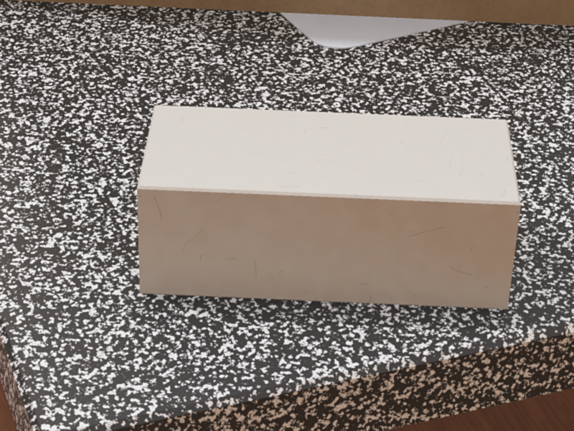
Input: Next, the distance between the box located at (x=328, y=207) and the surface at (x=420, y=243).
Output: 3.4 cm
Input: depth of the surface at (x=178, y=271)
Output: 54.7 cm
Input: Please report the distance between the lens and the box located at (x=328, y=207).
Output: 53.0 cm
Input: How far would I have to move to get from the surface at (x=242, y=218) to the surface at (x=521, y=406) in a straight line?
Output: 124.7 cm
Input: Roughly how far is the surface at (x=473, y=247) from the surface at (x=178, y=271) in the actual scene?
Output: 10.1 cm
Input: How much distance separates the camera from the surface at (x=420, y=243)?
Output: 53.7 cm
